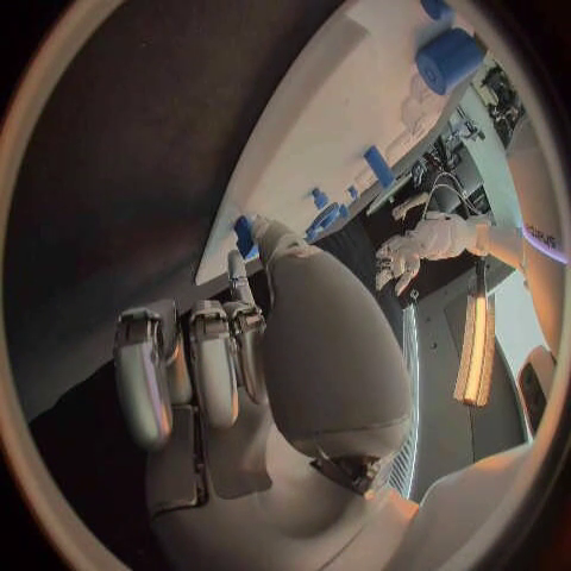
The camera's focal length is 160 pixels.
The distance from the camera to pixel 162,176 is 5.6 cm.
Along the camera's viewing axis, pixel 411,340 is 188.4 cm out.
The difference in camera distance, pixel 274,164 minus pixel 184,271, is -6.5 cm.
